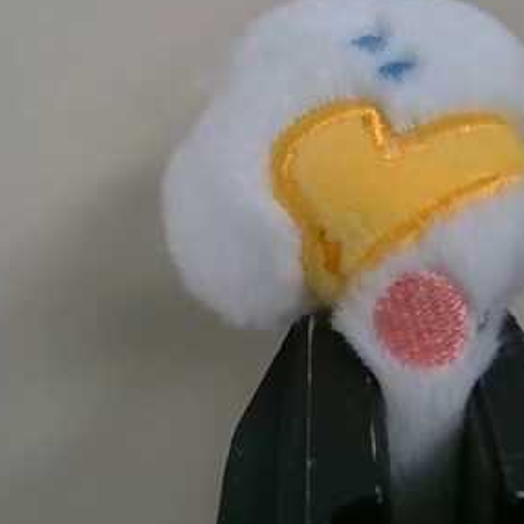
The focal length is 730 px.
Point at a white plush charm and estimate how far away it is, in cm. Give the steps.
Location: (354, 173)
Edges: (163, 201), (504, 309)
Apparent span = sqrt((504 - 163)^2 + (309 - 201)^2) = 358 px
Physical span: about 4.2 cm
Distance from the camera = focal length * physical span / apparent span = 730 * 4.2 / 358 = 8.6 cm
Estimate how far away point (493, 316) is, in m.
0.074
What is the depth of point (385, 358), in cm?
7.1
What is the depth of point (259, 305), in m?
0.083
